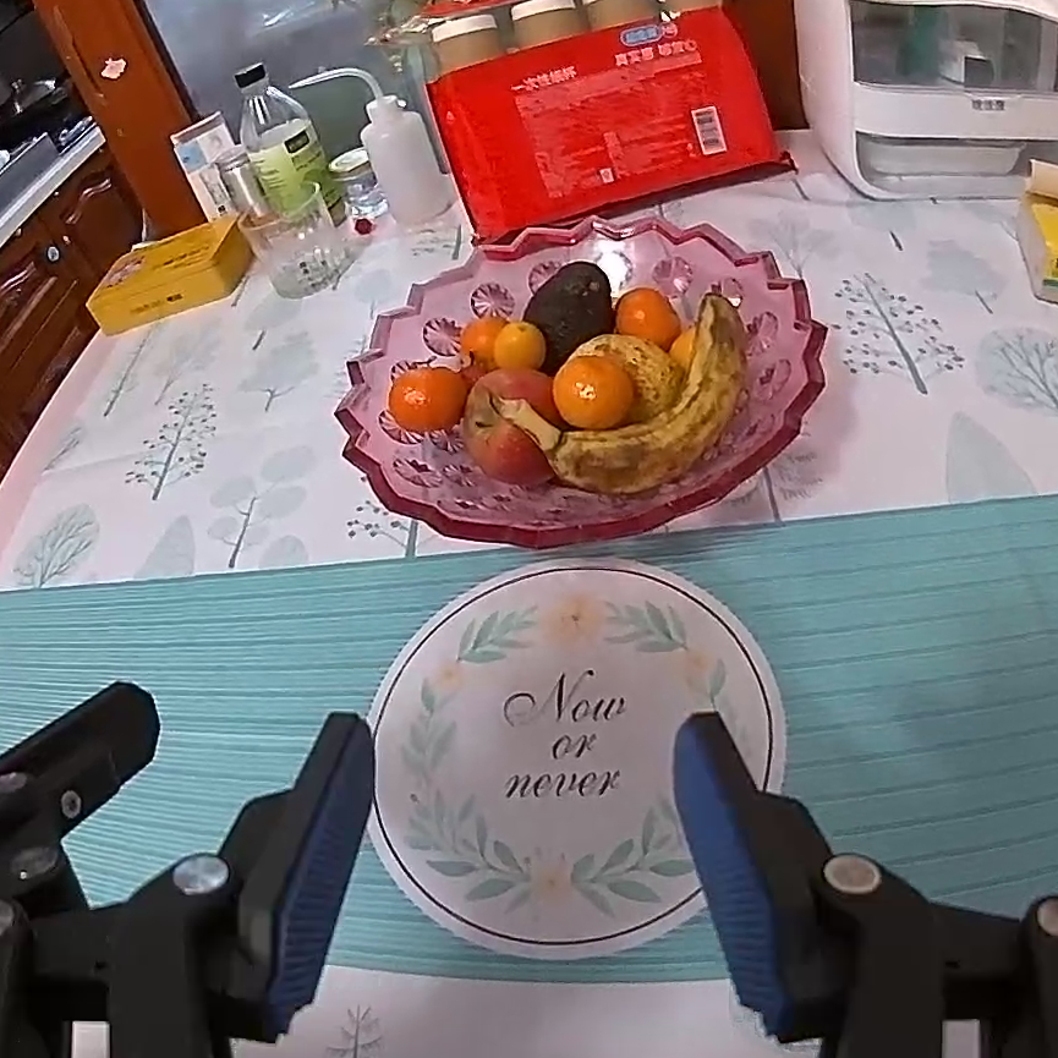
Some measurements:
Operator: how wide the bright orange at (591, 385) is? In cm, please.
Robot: approximately 4.1 cm
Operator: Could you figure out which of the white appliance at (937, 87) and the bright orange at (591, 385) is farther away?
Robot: the white appliance
